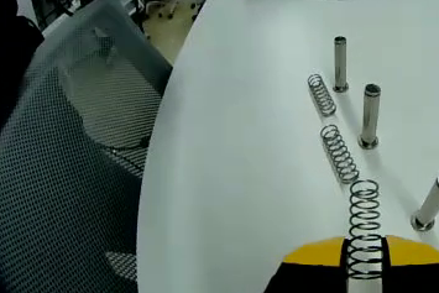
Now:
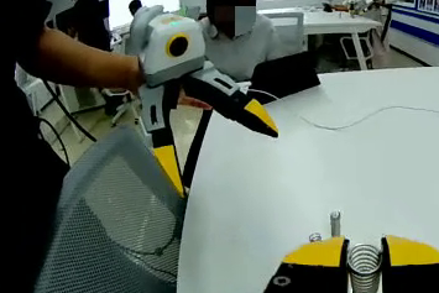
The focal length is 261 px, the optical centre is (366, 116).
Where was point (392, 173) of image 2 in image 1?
[401, 33]
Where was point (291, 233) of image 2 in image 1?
[284, 84]
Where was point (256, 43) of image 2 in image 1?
out of view
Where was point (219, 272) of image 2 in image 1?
[193, 136]
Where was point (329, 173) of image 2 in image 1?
[330, 31]
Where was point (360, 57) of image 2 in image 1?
out of view
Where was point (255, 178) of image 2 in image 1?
[246, 42]
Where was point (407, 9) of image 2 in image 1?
out of view
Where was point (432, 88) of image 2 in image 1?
out of view
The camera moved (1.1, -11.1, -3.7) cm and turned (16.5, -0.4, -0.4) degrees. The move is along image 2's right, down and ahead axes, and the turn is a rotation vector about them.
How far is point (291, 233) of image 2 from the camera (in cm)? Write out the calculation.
In image 1: (284, 84)
Lens distortion: too large to triangulate
Estimated depth ≈ 31.3 cm
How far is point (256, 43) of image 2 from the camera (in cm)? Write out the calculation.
In image 1: out of view, so can't triangulate
Estimated depth ≈ 102.2 cm
